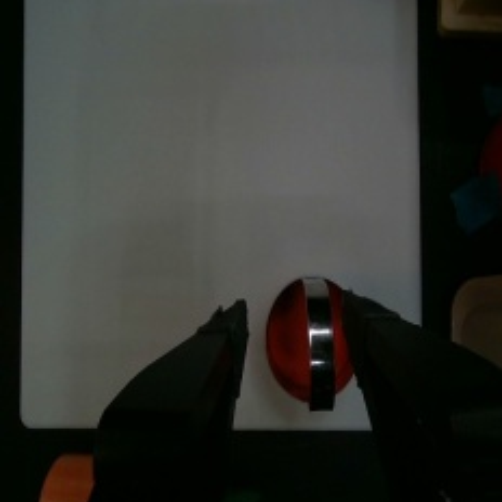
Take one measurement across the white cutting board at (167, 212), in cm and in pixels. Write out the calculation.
Actual size ≈ 26.8 cm
Edges: (24, 212), (418, 212)
Apparent size = 418 − 24 = 394 px
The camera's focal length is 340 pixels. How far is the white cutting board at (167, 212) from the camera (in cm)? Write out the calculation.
Depth = focal length × actual size ÷ apparent size = 340 × 26.8 ÷ 394 = 23.1 cm
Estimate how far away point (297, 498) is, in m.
0.228
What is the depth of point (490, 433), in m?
0.070
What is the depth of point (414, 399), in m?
0.084
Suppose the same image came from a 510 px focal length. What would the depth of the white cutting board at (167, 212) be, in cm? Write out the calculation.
Depth = focal length × actual size ÷ apparent size = 510 × 26.8 ÷ 394 = 34.7 cm
